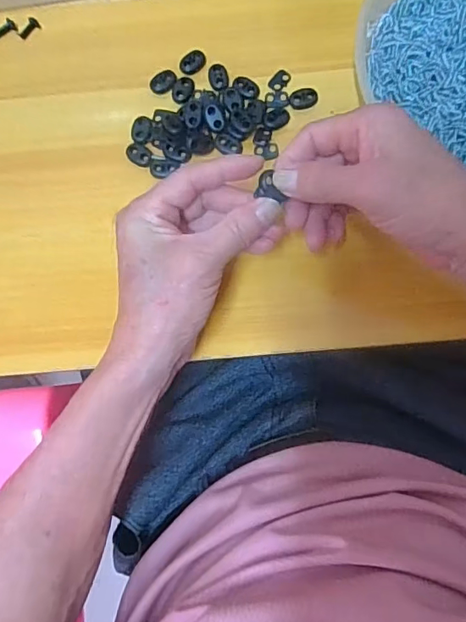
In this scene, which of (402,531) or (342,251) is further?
(342,251)

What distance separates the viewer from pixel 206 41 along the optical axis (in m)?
0.38

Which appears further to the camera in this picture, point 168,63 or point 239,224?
point 168,63

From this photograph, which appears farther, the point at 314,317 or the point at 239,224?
the point at 314,317

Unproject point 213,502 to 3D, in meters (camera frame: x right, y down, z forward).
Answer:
(-0.014, 0.131, 0.333)

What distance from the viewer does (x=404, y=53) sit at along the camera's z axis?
357mm

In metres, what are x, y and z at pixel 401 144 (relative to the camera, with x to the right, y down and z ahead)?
(0.090, -0.089, 0.260)

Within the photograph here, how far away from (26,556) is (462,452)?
0.31m

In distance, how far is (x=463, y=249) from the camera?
0.27 m

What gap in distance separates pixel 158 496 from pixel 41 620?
0.11 metres

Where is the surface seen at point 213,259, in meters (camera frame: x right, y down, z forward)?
(-0.011, -0.030, 0.283)

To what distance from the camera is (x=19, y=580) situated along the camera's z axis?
27.4 cm

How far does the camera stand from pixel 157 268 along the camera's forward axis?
280 millimetres

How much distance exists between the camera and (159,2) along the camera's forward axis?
1.298 feet

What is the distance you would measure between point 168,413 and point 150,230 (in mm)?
170

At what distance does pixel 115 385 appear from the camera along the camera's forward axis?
0.28m

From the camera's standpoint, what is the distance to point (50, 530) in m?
0.28

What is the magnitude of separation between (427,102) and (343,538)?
30.0cm

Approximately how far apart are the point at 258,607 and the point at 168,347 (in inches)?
5.73

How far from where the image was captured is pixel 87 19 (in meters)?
0.40

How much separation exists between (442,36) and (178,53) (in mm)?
197
